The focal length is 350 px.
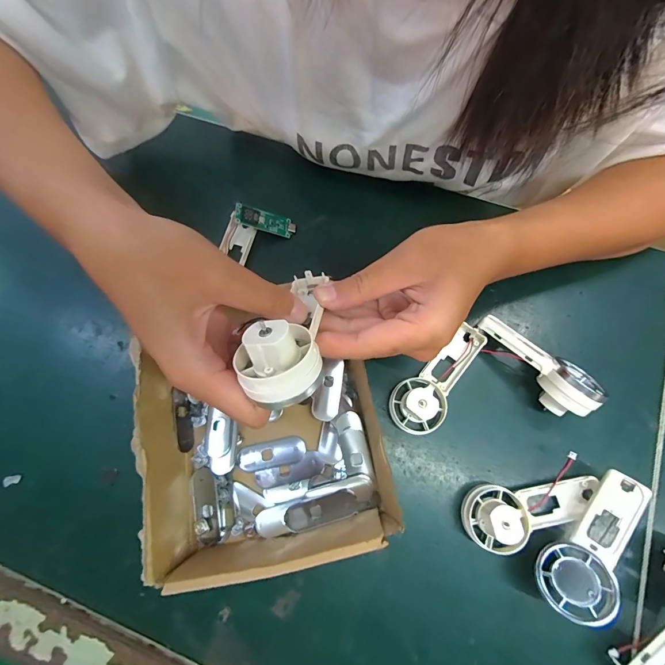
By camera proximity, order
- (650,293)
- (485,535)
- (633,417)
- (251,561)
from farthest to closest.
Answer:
(650,293) → (633,417) → (485,535) → (251,561)

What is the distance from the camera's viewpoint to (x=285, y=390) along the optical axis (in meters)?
0.151

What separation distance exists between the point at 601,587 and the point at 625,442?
0.340 feet

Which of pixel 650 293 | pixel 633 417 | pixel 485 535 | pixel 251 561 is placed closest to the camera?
pixel 251 561

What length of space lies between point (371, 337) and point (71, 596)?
268 millimetres

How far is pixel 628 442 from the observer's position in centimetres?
25.4

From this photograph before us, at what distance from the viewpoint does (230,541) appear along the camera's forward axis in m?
0.238

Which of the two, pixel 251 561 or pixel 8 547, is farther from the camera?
pixel 8 547

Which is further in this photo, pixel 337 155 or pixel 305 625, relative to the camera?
pixel 337 155

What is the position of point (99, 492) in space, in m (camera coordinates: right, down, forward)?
(-0.167, 0.114, 0.250)

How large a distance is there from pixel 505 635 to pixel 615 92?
330 millimetres

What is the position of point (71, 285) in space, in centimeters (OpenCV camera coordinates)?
(-23.0, -4.2, 30.7)

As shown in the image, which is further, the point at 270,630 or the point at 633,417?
the point at 633,417

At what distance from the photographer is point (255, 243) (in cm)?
30.1

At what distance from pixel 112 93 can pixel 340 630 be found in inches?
16.05

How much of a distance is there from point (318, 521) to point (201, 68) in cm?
33.5

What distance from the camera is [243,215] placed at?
0.948 feet

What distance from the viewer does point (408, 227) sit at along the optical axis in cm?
33.7

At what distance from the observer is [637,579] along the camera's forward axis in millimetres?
230

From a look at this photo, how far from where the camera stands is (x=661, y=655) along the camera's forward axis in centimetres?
19.6

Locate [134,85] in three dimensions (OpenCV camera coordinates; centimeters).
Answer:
(-15.0, -18.7, 26.4)

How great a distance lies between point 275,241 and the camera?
305 mm

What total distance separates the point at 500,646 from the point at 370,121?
35.5cm
